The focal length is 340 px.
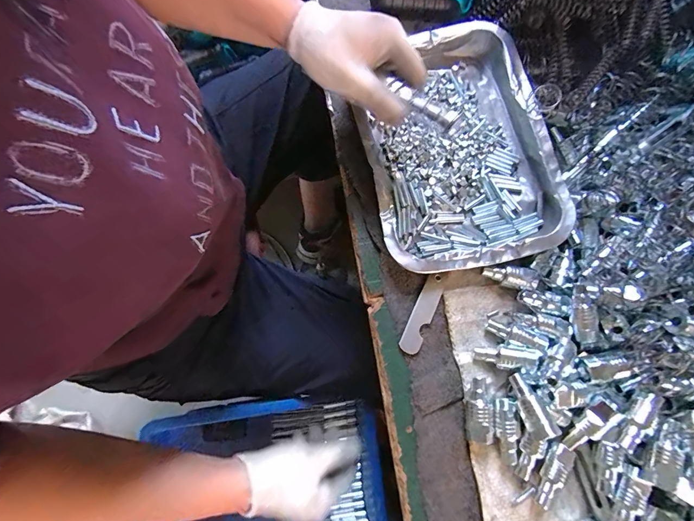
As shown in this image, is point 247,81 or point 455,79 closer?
point 455,79

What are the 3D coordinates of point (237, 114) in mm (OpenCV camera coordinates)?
(-171, -231, 541)

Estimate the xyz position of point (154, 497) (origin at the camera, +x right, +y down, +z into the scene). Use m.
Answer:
(-0.160, 0.199, 0.287)

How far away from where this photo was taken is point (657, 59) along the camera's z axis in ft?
1.01

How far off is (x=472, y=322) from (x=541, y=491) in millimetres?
144

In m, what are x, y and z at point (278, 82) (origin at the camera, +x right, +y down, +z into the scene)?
(-0.103, -0.272, 0.523)

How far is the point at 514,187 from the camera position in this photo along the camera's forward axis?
13.80 inches

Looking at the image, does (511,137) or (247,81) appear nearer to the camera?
(511,137)

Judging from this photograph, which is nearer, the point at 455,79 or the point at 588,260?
the point at 588,260

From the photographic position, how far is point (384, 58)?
290 mm

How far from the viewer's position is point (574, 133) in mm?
346

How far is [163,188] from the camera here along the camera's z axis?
0.24m

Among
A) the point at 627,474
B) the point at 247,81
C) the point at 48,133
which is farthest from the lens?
the point at 247,81

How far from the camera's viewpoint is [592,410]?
270 millimetres

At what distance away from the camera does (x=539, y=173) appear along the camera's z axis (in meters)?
0.34

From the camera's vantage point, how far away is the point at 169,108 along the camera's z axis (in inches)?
10.28

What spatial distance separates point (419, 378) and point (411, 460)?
0.07 metres

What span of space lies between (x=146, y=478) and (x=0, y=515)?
3.39 inches

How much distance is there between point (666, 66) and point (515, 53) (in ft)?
0.43

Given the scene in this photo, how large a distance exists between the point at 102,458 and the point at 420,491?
10.90 inches

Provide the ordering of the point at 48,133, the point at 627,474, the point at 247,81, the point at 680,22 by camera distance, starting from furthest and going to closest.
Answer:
the point at 247,81
the point at 680,22
the point at 627,474
the point at 48,133

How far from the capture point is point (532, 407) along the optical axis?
10.83 inches

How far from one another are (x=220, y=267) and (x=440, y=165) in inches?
10.68
